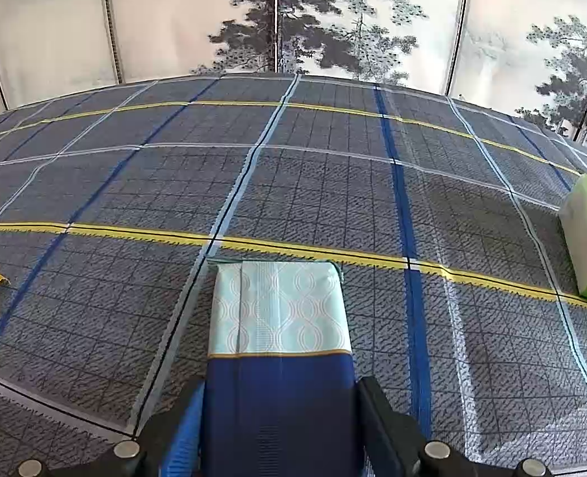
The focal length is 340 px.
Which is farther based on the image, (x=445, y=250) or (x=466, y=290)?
(x=445, y=250)

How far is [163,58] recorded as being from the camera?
2.778 ft

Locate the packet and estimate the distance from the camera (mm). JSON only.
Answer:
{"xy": [282, 398], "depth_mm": 100}

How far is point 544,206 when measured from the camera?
0.235m

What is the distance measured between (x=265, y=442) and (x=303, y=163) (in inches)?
7.66

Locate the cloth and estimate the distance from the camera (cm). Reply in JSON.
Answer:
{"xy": [454, 175], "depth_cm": 25.0}

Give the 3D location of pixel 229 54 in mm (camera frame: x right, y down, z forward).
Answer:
(-164, -506, 826)

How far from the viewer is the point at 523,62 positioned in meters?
0.741

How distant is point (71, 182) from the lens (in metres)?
0.231

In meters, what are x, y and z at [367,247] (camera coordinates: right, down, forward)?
(0.039, 0.004, 0.181)

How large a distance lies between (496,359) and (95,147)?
347 mm

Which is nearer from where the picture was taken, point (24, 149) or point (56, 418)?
point (56, 418)

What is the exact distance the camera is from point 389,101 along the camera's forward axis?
1.229 ft

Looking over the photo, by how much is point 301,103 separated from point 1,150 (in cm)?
38.4

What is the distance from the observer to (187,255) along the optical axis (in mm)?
172

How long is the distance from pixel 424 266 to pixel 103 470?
0.165 meters

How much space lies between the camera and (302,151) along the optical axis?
25.9 centimetres

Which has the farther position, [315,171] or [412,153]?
[412,153]

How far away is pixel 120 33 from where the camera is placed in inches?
30.95
